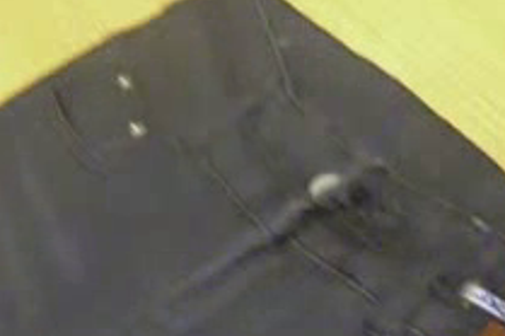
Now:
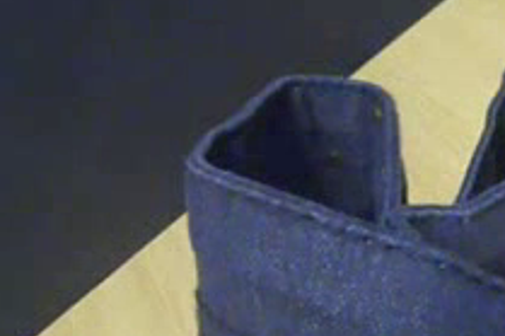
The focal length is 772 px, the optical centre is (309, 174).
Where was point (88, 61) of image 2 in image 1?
out of view
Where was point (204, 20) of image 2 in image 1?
out of view
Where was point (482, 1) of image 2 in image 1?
out of view
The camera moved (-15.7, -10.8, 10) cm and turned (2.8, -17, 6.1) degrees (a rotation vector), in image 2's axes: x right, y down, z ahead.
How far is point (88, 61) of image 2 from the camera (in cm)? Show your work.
In image 1: out of view, so can't triangulate
Estimated depth ~ 43.1 cm
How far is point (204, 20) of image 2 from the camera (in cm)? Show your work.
In image 1: out of view, so can't triangulate
Estimated depth ~ 45.1 cm
